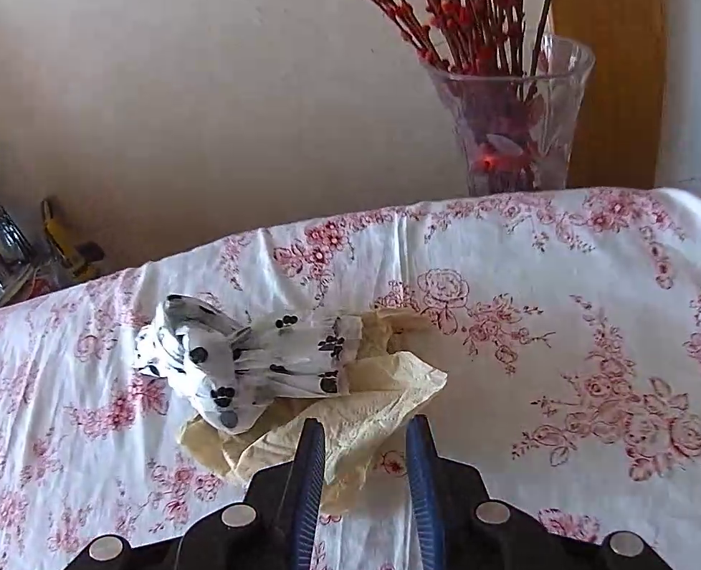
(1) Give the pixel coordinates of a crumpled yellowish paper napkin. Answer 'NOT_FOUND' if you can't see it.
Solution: (360,410)
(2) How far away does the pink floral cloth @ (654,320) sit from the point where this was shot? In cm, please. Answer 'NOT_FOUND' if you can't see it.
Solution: about 14.1 cm
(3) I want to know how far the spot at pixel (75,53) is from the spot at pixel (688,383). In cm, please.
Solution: about 84.4 cm
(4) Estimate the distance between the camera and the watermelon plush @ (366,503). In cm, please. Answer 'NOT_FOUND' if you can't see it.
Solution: NOT_FOUND
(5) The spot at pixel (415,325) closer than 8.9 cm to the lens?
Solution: no
